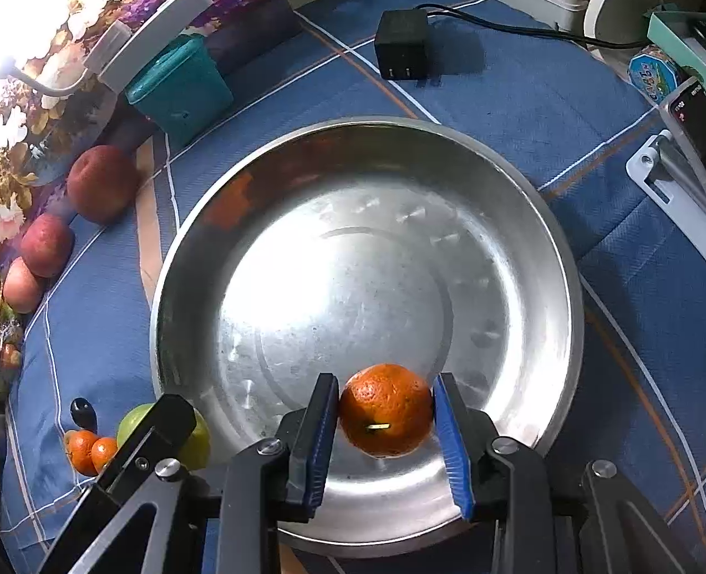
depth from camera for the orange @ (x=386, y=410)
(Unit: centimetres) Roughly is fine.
Roughly 11 centimetres

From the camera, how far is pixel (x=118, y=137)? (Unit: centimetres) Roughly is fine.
Roughly 30 centimetres

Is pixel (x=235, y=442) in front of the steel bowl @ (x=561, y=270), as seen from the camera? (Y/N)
N

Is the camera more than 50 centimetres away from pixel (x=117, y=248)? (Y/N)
N

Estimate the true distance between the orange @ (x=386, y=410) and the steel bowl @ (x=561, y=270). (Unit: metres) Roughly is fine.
Roughly 0.10 metres

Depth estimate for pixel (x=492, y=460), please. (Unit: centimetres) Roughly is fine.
Roughly 7 centimetres

